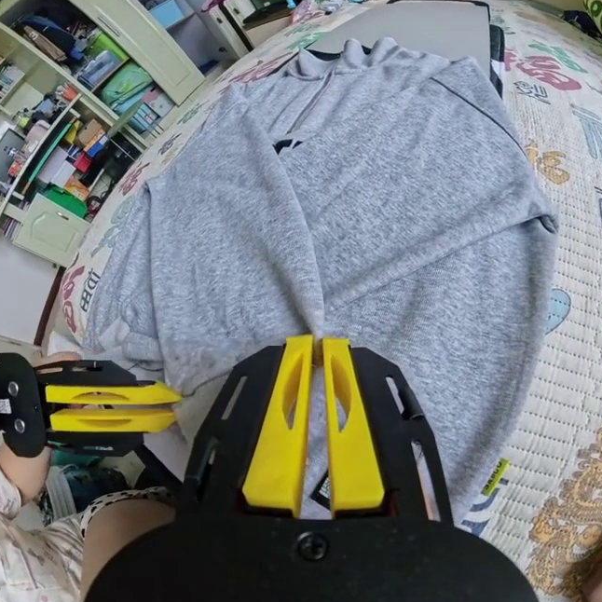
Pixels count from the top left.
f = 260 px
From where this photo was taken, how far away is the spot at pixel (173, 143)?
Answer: 967 millimeters.
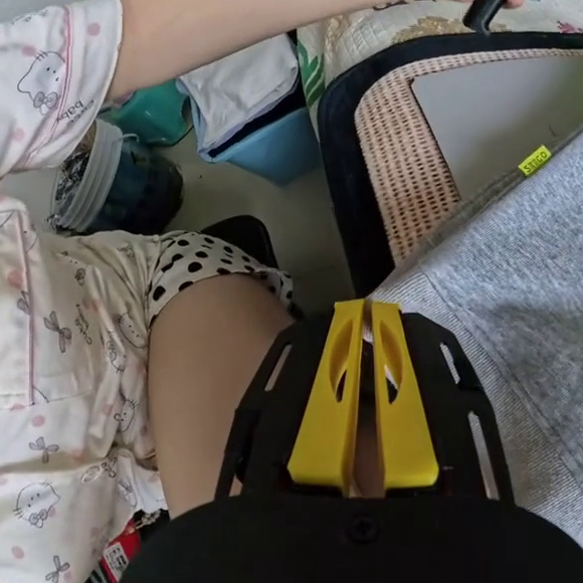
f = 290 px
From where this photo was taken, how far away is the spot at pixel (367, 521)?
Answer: 43 millimeters.
